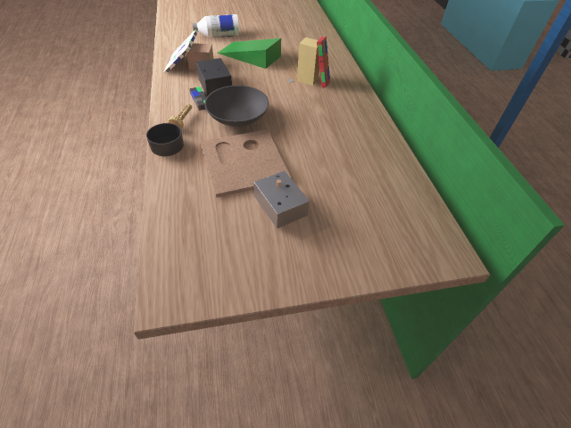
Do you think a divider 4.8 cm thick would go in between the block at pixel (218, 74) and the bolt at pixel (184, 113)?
Yep.

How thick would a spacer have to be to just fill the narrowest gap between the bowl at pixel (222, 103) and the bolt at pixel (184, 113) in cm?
4.7

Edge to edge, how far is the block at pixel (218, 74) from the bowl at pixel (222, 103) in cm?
3.2

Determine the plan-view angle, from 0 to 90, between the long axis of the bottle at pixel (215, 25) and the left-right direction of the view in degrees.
13

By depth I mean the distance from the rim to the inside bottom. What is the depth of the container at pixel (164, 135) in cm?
3.7

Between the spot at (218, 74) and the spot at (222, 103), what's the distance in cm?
9.4

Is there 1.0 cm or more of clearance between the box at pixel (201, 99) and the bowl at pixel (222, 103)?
Yep.

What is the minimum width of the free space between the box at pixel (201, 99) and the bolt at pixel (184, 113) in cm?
1.9

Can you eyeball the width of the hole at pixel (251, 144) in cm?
4.0

